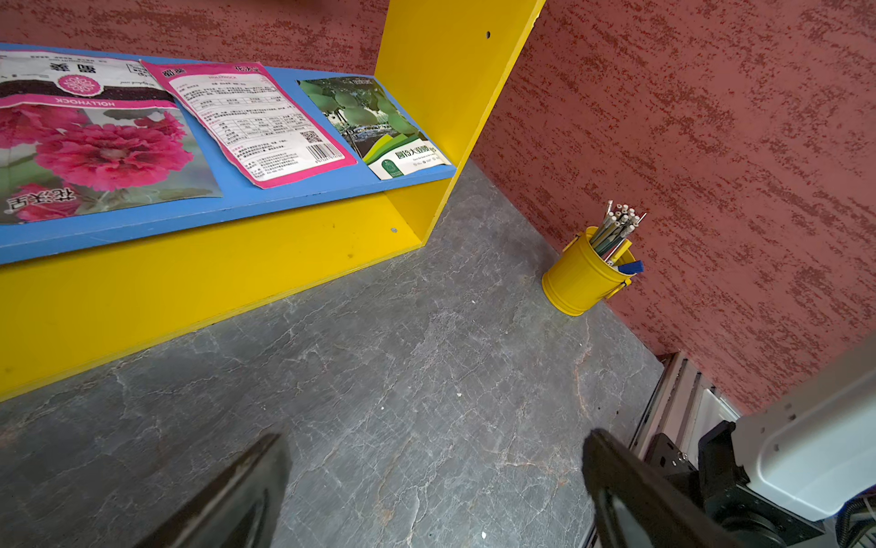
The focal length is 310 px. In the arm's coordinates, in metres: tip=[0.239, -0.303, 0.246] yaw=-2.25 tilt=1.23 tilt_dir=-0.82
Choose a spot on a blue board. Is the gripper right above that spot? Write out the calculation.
Blue board: at (105, 223)
Going straight down, the gripper lands at: (329, 523)
Gap right in the picture ≈ -0.180 m
Gap up in the picture ≈ 0.118 m
Picture right, in the arm's axes = (cos(yaw), sin(yaw)) = (cos(-2.25), sin(-2.25)) = (-0.628, -0.778)
Picture up, in the arm's axes = (-sin(yaw), cos(yaw)) = (0.778, -0.628)
Move = gap right × picture right + gap up × picture up = -0.180 × (-0.628, -0.778) + 0.118 × (0.778, -0.628) = (0.205, 0.066) m
Target = tip + move = (0.239, -0.303) + (0.205, 0.066) = (0.444, -0.237) m
Length of the move = √(0.205² + 0.066²) = 0.215 m
Lined up (within 0.02 m)? 0.215 ≥ 0.02, so no
